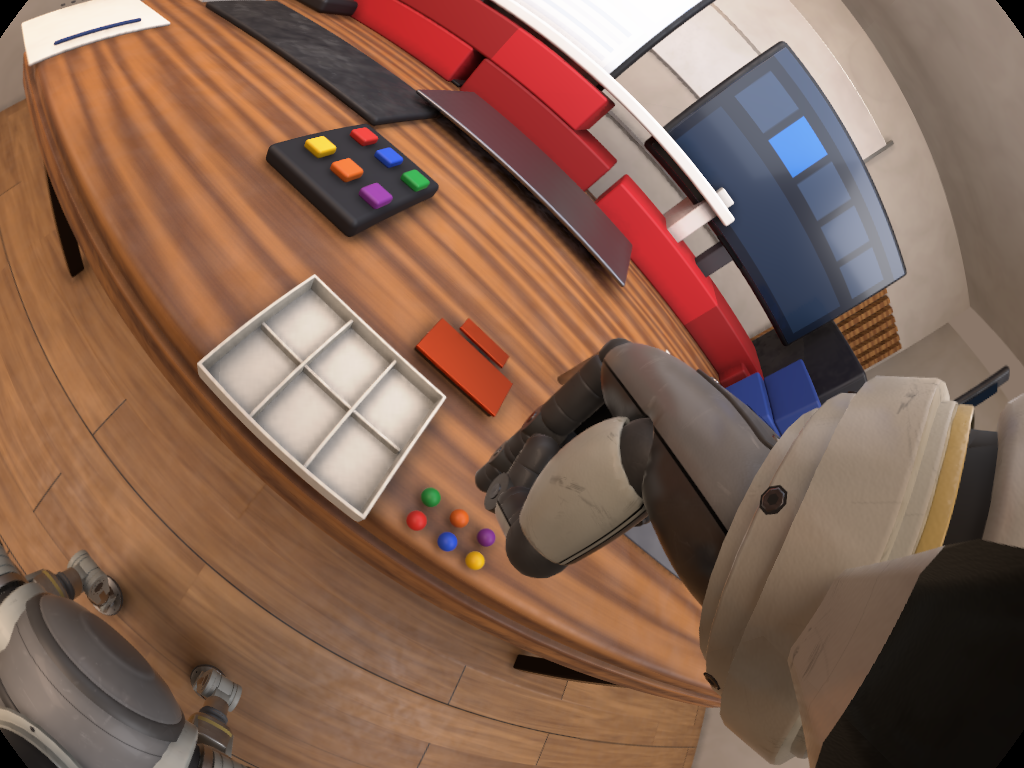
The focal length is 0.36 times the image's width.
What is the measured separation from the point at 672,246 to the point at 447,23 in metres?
0.84

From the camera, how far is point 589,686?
1.08 meters

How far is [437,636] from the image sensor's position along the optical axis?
88.0 centimetres

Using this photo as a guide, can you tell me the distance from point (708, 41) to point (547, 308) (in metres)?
2.06

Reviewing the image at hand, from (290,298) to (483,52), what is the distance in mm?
867

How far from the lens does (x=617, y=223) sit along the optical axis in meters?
0.84

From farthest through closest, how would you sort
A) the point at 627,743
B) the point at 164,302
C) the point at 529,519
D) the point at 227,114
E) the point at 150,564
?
the point at 627,743
the point at 150,564
the point at 227,114
the point at 164,302
the point at 529,519

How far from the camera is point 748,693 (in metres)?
0.03

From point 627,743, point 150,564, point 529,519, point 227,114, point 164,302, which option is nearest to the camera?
point 529,519

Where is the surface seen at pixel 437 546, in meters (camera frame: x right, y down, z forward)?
(-0.059, 0.129, 0.273)

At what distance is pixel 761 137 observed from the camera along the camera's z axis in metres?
0.63

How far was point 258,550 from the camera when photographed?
0.70 m

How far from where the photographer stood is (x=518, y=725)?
85.3 cm

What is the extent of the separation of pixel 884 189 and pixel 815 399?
2.01m

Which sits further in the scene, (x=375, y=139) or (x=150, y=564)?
(x=150, y=564)

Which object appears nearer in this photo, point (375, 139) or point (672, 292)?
point (375, 139)

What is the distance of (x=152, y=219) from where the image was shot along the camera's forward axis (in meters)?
0.20

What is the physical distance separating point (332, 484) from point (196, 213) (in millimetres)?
285

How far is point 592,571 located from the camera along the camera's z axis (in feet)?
1.19

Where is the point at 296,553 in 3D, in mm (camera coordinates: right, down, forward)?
(-540, 425, 759)

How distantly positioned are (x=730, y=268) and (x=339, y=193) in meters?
2.34

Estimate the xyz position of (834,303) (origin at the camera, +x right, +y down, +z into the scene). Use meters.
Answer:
(0.950, -0.237, 0.789)

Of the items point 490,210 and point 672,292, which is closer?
point 490,210
